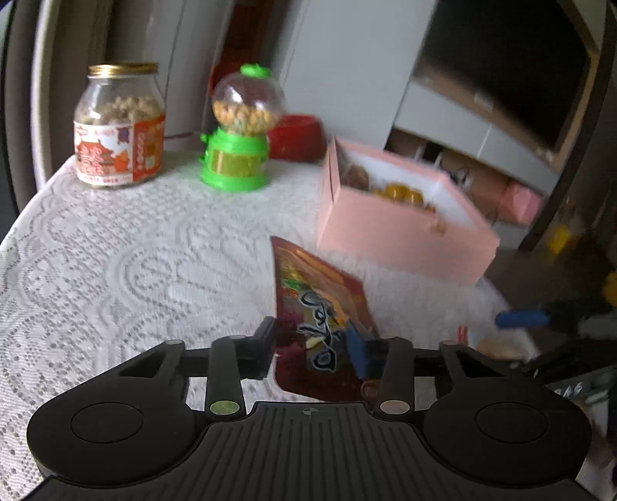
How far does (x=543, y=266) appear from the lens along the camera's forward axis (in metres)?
1.952

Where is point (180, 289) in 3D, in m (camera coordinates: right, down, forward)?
(-0.093, 0.026, 0.194)

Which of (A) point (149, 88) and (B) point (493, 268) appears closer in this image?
(A) point (149, 88)

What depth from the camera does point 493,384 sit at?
0.061 m

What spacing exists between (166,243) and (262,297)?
0.099 metres

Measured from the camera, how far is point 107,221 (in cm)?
22.3

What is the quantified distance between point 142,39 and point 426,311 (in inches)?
29.94

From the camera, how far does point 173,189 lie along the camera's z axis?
11.72 inches

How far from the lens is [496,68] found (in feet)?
3.357

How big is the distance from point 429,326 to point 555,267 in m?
2.947

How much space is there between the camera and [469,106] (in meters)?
1.127

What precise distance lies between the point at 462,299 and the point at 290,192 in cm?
24.6

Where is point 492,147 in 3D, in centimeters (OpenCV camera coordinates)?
(94.2, -55.2, 119.3)

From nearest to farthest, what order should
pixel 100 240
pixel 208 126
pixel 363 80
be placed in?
pixel 100 240 < pixel 208 126 < pixel 363 80

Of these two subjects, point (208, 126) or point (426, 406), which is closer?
point (426, 406)

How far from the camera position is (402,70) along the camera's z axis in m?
0.829

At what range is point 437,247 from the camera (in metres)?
0.277

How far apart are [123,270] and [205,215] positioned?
10.7 cm

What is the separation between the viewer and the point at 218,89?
276 mm

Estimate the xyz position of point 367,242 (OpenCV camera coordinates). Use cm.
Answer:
(5.7, -1.1, 27.8)

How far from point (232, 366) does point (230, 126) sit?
285mm

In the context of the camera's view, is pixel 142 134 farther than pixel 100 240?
Yes

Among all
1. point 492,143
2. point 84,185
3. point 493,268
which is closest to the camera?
point 84,185
